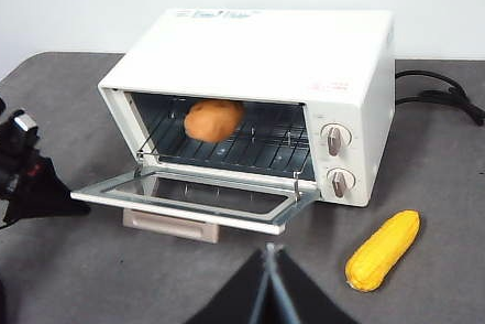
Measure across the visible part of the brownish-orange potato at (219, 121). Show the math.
Actual size ≈ 7.1 cm
Edge pixels: (186, 116), (239, 124)
Size in pixels = √((239 - 186)² + (124 - 116)²) = 54 px
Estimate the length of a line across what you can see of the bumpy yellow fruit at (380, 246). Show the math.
Actual size ≈ 4.1 cm
Edge pixels: (369, 238), (397, 259)
Size in pixels = √((397 - 369)² + (259 - 238)²) = 35 px
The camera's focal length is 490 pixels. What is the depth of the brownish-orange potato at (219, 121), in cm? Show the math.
Distance = focal length · actual size / size in pixels = 490 · 7.1 / 54 = 64.4 cm
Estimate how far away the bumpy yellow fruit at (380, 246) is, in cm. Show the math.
Distance = focal length · actual size / size in pixels = 490 · 4.1 / 35 = 57.4 cm
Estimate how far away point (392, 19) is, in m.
0.662
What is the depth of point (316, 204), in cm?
71.6
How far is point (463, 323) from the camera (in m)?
0.559
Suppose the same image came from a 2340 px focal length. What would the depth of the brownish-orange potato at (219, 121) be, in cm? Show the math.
Distance = focal length · actual size / size in pixels = 2340 · 7.1 / 54 = 307.7 cm
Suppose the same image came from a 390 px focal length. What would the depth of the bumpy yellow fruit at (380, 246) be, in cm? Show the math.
Distance = focal length · actual size / size in pixels = 390 · 4.1 / 35 = 45.7 cm
